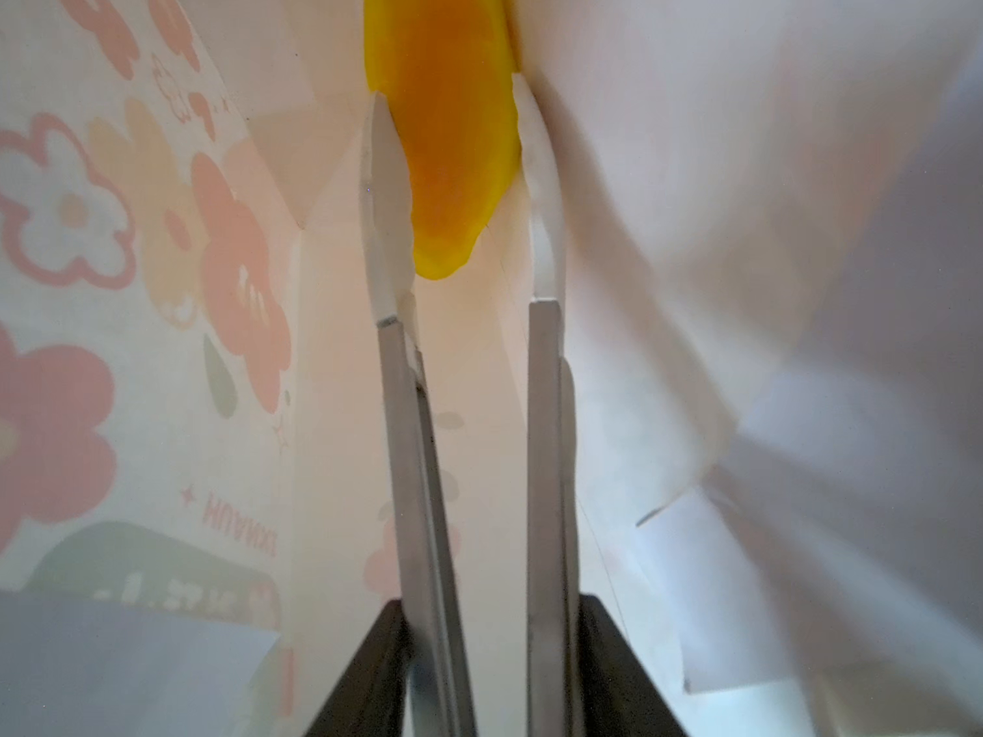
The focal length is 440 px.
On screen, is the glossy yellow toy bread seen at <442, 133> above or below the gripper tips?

above

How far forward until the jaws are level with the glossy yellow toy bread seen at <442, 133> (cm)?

approximately 10.0 centimeters

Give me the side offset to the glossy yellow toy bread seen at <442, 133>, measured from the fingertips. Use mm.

12 millimeters left

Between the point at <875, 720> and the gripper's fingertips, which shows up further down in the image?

the point at <875, 720>

